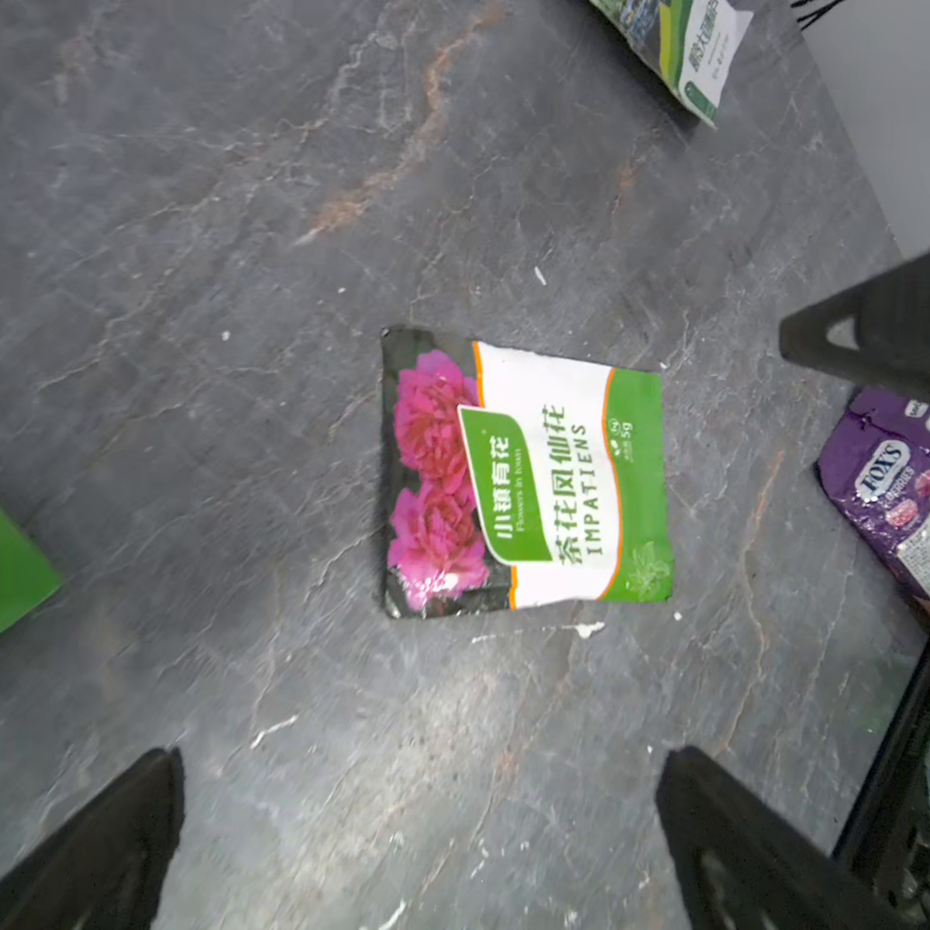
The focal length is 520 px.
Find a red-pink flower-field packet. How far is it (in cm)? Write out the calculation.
Pixel: (525, 495)
Edge pixels: (525, 352), (529, 606)
Apparent size = √((529 − 525)² + (606 − 352)²) = 254 px
Physical size ≈ 10.2 cm
Depth = focal length × physical size ÷ apparent size = 520 × 10.2 ÷ 254 = 20.9 cm
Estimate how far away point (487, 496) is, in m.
0.207
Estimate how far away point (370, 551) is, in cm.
19.0
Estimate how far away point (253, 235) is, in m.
0.186
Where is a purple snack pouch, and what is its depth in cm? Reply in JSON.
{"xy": [917, 479], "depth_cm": 31.5}
